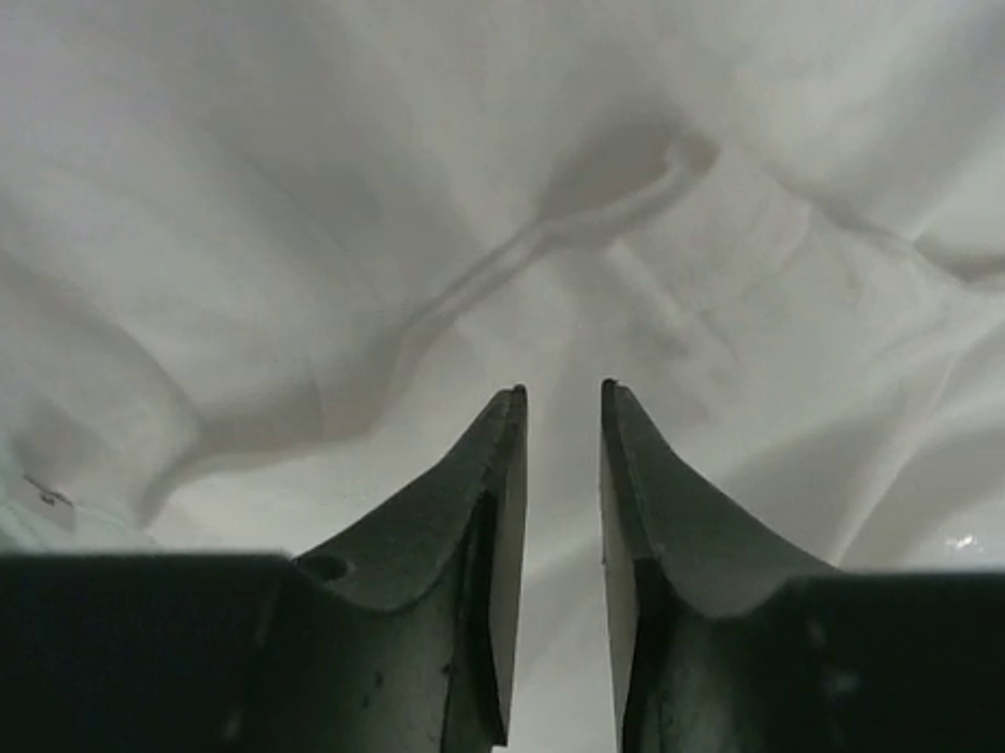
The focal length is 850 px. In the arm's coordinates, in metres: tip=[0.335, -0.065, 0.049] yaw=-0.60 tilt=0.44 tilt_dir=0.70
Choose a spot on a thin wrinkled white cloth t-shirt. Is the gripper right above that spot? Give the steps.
Thin wrinkled white cloth t-shirt: pixel (313, 109)
Going straight down, the gripper lands at: (540, 303)
Gap right in the image ≈ -0.041 m
Gap up in the image ≈ 0.044 m
Image right, in the arm's axes = (cos(yaw), sin(yaw)) = (cos(-0.60), sin(-0.60)) = (0.825, -0.565)
Image up, in the arm's axes = (-sin(yaw), cos(yaw)) = (0.565, 0.825)
Move = gap right * image right + gap up * image up = -0.041 * (0.825, -0.565) + 0.044 * (0.565, 0.825) = (-0.009, 0.059) m
Target = tip + move = (0.335, -0.065) + (-0.009, 0.059) = (0.326, -0.006) m
Length of the move = sqrt((-0.009)^2 + 0.059^2) = 0.060 m
Lined up (within 0.02 m)? 0.060 >= 0.02, so no
